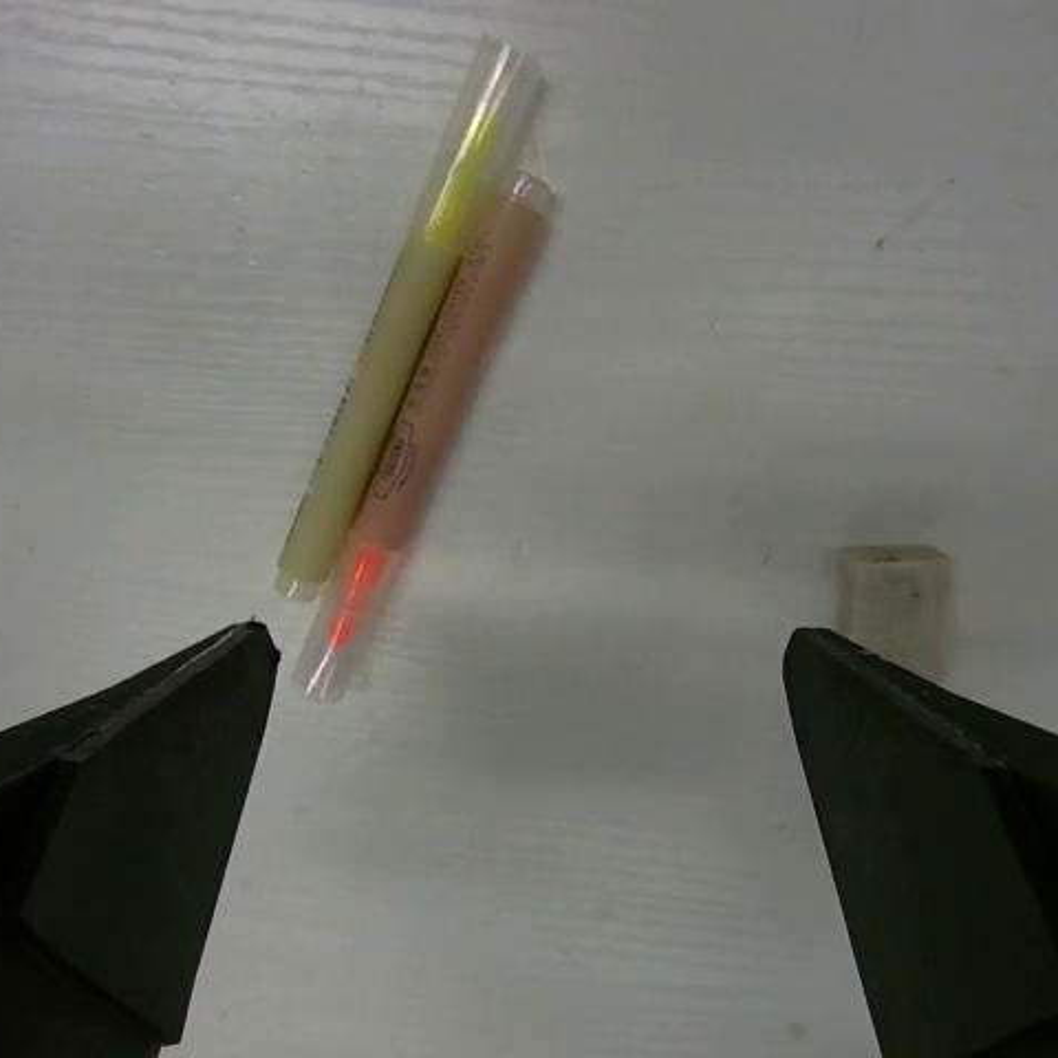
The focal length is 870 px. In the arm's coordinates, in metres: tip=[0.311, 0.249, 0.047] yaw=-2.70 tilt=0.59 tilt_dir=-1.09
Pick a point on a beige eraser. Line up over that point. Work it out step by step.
Beige eraser: pixel (895, 589)
Spot straight below the gripper: (532, 566)
Error right in the image ≈ 0.076 m
Error up in the image ≈ -0.001 m
Image right, in the arm's axes = (cos(yaw), sin(yaw)) = (cos(-2.70), sin(-2.70)) = (-0.904, -0.427)
Image up, in the arm's axes = (-sin(yaw), cos(yaw)) = (0.427, -0.904)
Move = error right × image right + error up × image up = 0.076 × (-0.904, -0.427) + (-0.001) × (0.427, -0.904) = (-0.069, -0.032) m
New position = tip + move = (0.311, 0.249) + (-0.069, -0.032) = (0.242, 0.217) m
Distance to move = √((-0.069)² + (-0.032)²) = 0.076 m
Lined up before the move (within 0.02 m)? 0.076 ≥ 0.02, so no
